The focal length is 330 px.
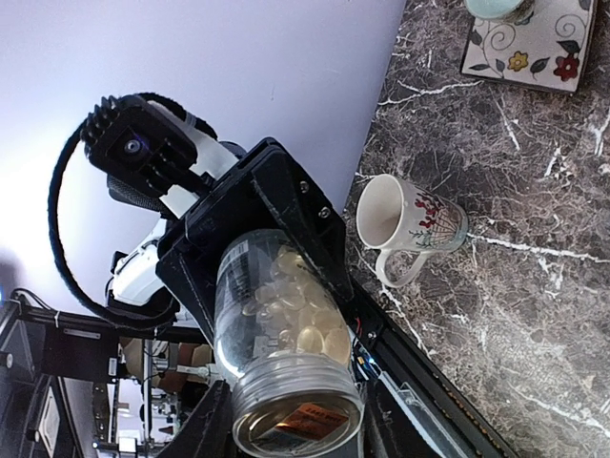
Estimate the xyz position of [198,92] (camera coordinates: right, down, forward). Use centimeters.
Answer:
(-18.9, -26.7, 57.8)

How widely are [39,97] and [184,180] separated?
58.0 cm

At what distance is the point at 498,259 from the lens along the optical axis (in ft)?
1.181

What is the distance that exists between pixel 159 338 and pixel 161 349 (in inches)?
8.10

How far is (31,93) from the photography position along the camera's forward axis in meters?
0.453

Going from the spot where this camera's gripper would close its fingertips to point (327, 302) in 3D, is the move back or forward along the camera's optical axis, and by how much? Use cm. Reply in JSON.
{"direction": "forward", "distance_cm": 2.3}

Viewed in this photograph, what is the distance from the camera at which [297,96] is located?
0.642m

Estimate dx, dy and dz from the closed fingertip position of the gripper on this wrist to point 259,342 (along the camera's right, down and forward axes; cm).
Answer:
(-1.2, -1.6, 0.5)

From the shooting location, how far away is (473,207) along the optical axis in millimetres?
408

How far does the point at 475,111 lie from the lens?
16.30 inches

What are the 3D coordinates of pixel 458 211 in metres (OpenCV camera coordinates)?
(0.223, -0.025, 0.408)

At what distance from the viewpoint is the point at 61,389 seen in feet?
12.040

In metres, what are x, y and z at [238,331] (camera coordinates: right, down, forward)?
(-0.019, 0.035, 0.106)

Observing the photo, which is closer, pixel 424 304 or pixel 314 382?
pixel 314 382

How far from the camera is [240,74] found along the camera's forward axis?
0.591 meters

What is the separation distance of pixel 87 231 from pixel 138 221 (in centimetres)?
12.1

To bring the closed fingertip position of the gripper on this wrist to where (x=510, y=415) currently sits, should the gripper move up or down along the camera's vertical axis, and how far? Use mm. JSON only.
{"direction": "down", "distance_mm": 171}

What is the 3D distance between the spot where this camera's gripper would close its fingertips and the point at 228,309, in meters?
0.042

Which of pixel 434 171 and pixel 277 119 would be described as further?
pixel 277 119

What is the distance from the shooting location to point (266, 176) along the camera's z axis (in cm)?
15.9

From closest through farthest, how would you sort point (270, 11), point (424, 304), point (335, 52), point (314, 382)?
point (314, 382) → point (424, 304) → point (270, 11) → point (335, 52)

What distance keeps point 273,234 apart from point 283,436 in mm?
92

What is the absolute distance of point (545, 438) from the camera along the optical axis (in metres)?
0.237

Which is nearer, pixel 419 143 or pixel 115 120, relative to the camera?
pixel 115 120

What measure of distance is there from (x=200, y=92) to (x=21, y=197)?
44.3 cm

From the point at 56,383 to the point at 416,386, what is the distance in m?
5.315

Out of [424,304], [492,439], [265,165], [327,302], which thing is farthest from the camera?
[424,304]
